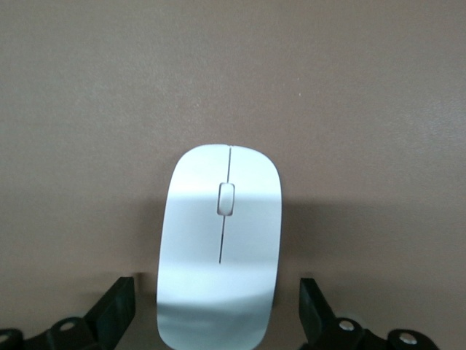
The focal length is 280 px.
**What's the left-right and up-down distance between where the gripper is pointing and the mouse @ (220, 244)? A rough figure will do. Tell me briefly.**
0 cm to the right and 3 cm up should do it.

